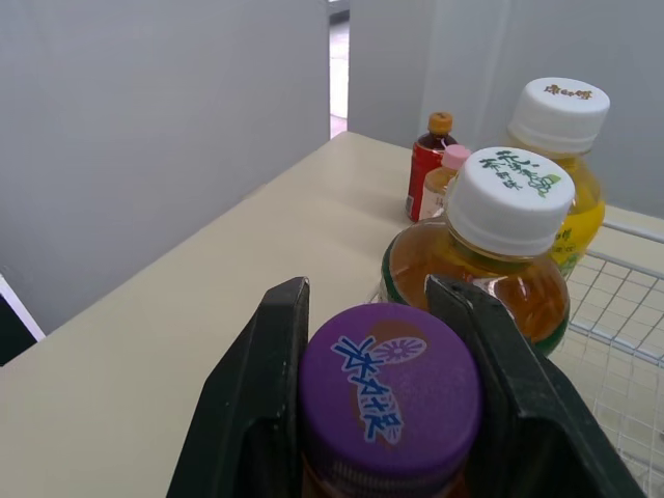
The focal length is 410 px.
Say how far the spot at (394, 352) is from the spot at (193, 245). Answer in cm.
54.8 cm
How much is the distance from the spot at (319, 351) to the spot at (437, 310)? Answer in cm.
3.4 cm
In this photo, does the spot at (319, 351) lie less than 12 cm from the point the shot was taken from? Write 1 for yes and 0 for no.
1
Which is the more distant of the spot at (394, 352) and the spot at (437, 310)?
the spot at (437, 310)
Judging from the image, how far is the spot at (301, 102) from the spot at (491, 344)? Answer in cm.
82.6 cm
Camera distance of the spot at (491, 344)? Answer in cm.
6.7 cm
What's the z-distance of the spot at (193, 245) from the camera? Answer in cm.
57.5 cm
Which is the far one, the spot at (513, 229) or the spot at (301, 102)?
the spot at (301, 102)
